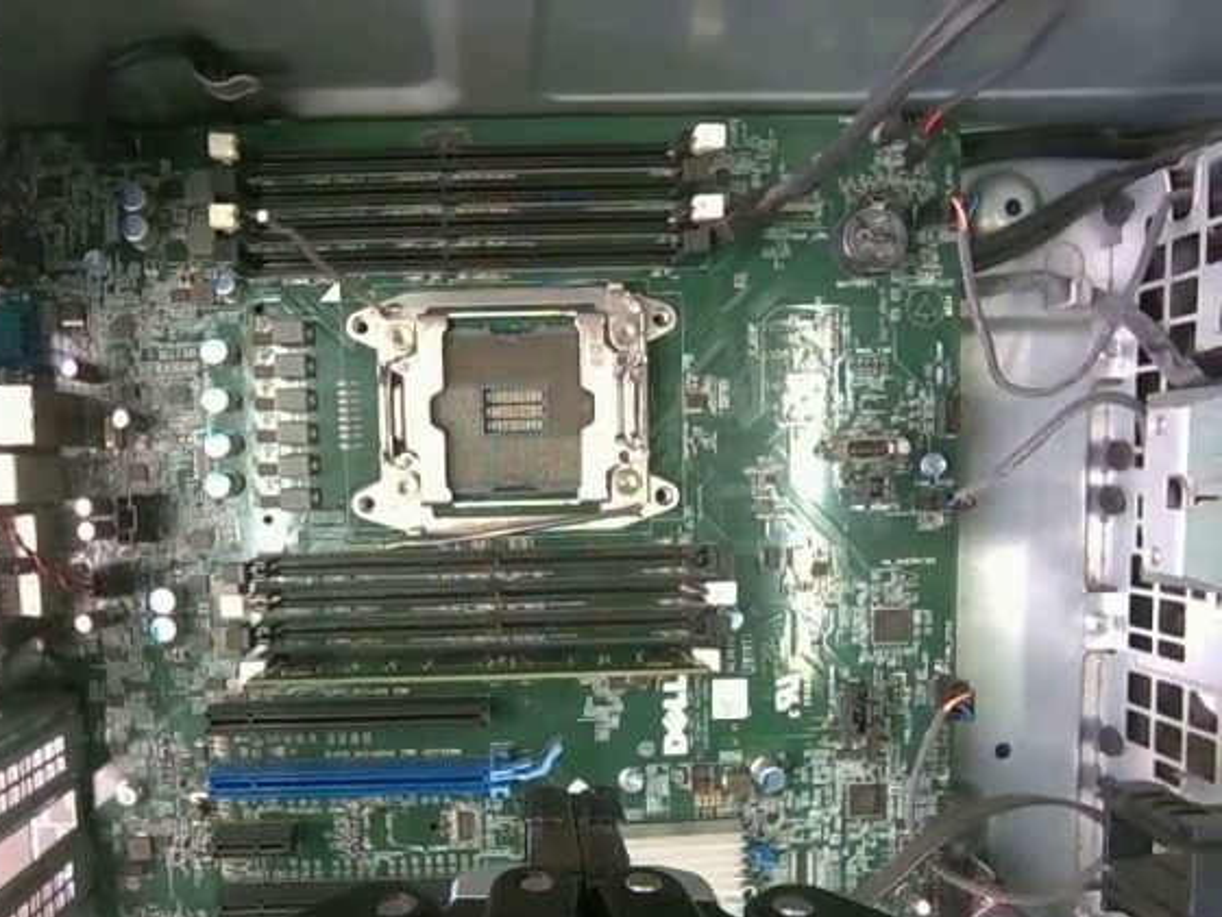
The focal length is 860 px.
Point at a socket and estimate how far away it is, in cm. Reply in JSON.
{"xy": [512, 414], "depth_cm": 27.1}
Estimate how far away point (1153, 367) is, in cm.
27.6
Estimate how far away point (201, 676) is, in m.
0.279
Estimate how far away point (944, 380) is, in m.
0.276
